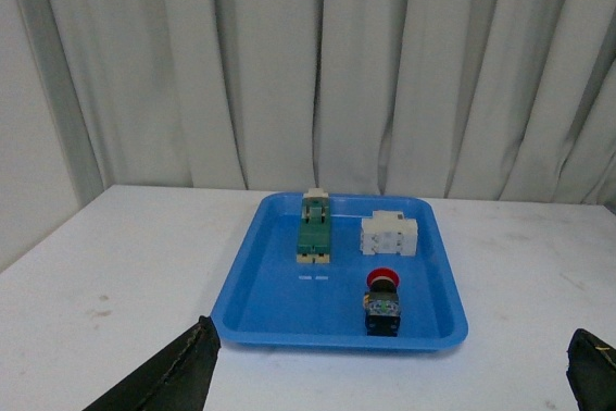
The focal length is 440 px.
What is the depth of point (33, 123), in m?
0.597
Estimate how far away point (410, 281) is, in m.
0.554
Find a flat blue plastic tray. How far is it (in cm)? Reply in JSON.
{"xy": [272, 293], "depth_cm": 53.0}
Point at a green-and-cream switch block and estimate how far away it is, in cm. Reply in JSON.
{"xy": [314, 231], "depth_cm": 59.9}
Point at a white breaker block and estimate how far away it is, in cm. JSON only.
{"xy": [389, 233], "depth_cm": 58.9}
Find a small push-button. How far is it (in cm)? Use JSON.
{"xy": [381, 301], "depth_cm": 46.1}
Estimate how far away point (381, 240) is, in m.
0.594
